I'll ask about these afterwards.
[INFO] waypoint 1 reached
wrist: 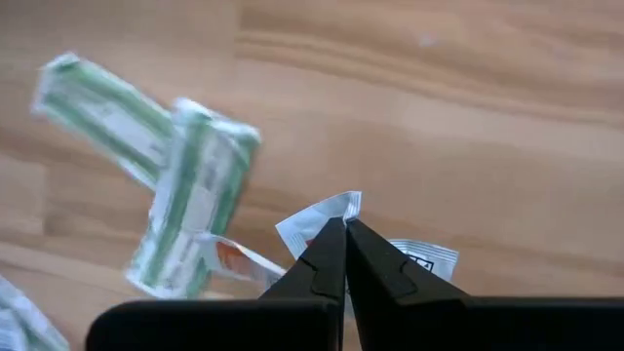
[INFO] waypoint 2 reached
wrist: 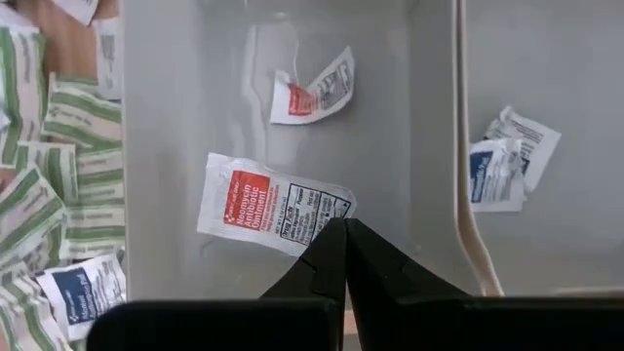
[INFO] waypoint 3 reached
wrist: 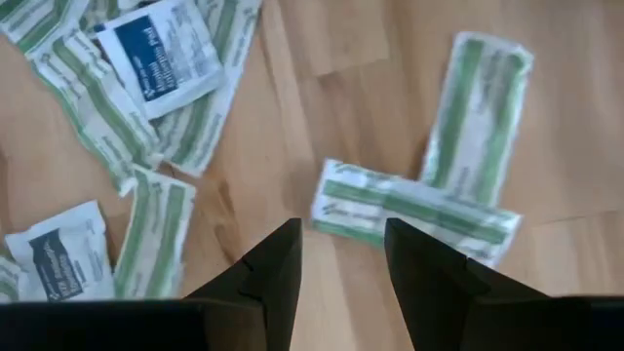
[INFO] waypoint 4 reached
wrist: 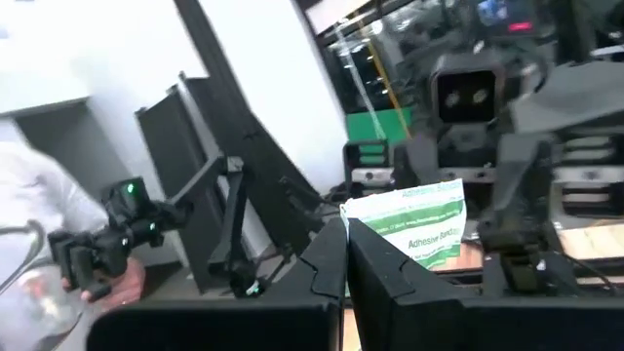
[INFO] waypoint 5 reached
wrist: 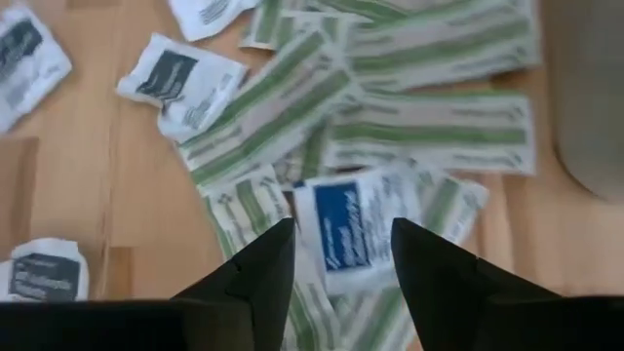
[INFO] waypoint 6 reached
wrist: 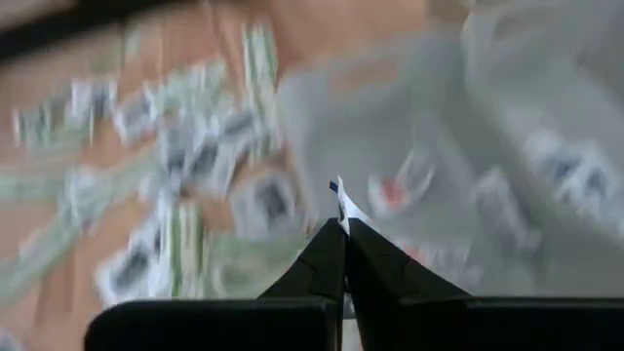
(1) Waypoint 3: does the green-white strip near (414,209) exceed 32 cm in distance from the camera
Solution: no
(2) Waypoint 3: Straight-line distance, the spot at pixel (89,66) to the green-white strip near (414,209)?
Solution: approx. 17.3 cm
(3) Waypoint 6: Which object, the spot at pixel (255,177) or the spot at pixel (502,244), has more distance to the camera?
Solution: the spot at pixel (255,177)
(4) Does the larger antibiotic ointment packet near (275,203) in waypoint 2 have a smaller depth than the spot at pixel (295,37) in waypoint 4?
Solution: yes
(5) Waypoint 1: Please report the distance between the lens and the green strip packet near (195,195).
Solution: approx. 14.3 cm
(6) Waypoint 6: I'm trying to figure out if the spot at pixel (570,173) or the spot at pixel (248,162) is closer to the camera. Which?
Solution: the spot at pixel (570,173)
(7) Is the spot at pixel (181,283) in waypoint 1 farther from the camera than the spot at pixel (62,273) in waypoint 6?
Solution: no
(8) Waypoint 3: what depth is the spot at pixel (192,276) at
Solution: approx. 16.0 cm
